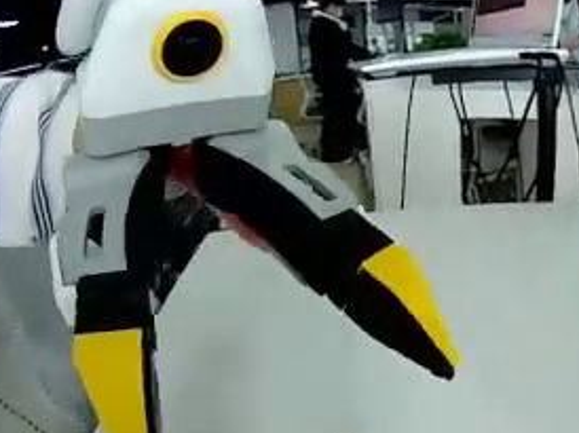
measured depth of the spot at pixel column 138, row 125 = 6.2 inches
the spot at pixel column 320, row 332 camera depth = 11.6 inches
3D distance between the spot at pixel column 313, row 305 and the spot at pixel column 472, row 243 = 6.4 inches
